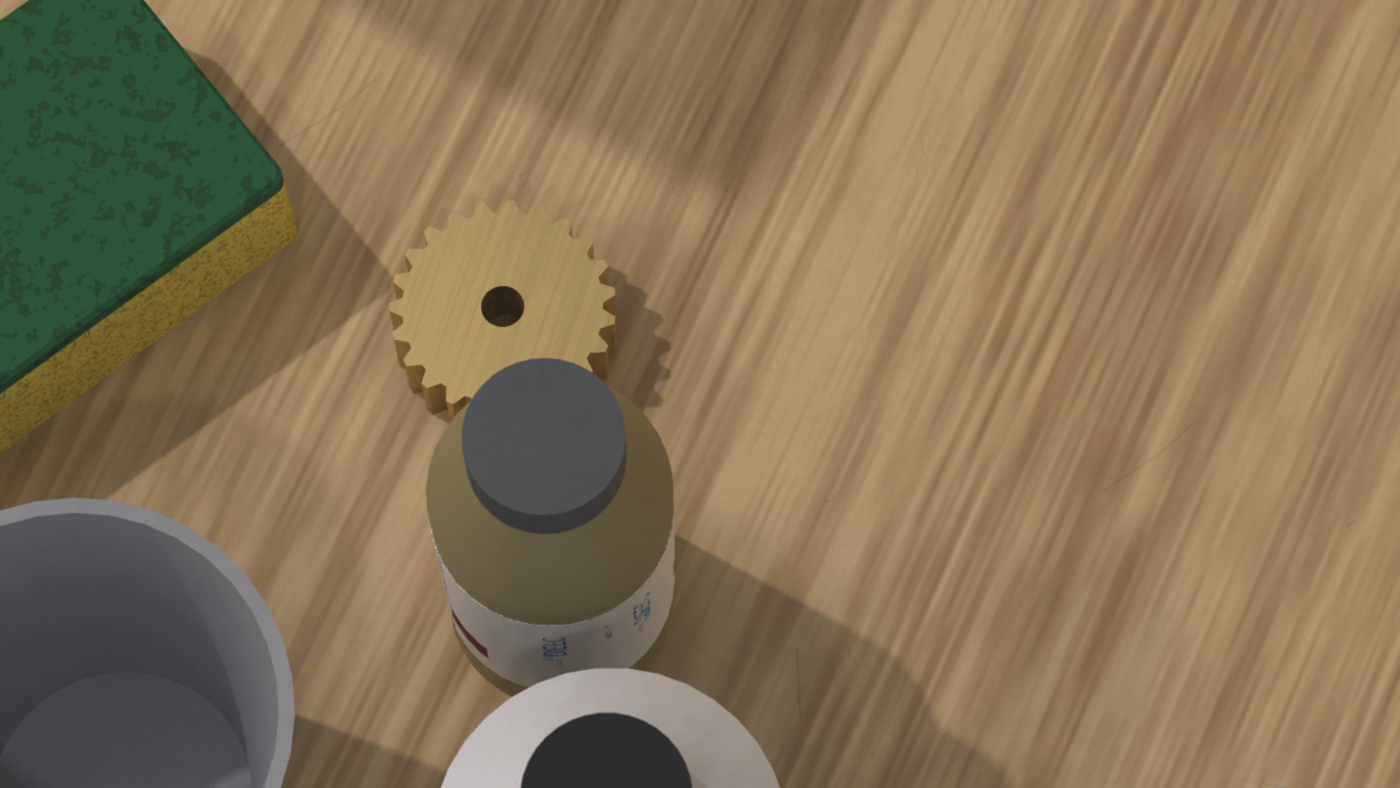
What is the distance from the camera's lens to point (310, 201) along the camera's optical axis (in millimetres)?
856

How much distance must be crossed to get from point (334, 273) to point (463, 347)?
1.65 inches

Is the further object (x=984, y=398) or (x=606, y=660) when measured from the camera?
(x=984, y=398)

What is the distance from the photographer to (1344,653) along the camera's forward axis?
82.7cm

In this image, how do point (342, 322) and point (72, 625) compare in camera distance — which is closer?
point (72, 625)

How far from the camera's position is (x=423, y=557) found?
832mm

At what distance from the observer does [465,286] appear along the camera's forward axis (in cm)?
83.0

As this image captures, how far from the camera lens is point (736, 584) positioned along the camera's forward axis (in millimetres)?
830

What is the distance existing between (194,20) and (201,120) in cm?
5.4

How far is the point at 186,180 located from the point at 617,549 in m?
0.141

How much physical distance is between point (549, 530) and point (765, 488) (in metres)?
0.121

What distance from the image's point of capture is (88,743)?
815 millimetres

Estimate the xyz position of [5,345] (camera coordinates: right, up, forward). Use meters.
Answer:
(-0.142, 0.010, 0.806)

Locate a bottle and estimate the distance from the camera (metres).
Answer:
[553, 526], 0.721 metres

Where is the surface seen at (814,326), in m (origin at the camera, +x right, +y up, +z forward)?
(0.025, 0.015, 0.848)

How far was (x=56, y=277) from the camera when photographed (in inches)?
31.92

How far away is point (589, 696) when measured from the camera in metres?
0.717
